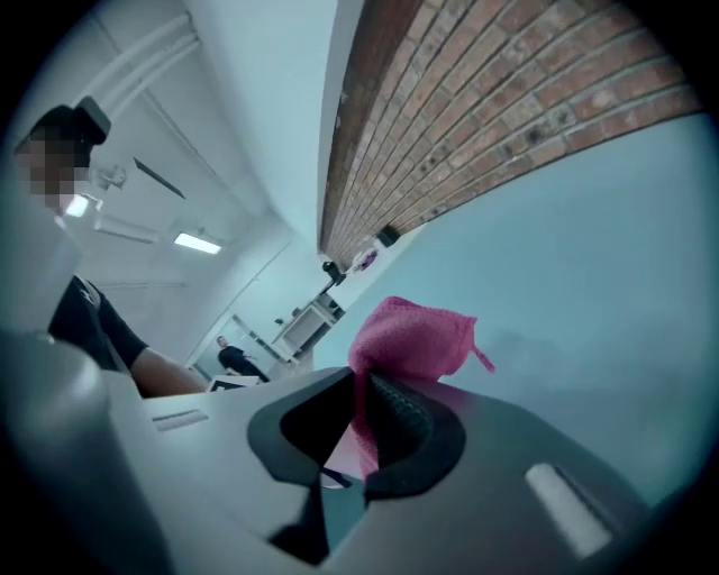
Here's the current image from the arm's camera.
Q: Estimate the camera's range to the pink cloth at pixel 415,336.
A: Approx. 0.100 metres
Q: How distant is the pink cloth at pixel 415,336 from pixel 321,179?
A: Approx. 1.194 metres
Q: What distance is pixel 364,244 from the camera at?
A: Approx. 1.609 metres
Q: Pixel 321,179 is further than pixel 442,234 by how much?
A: Approx. 0.483 metres
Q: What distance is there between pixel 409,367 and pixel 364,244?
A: Approx. 1.579 metres
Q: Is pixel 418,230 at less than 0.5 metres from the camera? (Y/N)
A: N
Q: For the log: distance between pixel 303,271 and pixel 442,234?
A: Approx. 3.666 metres
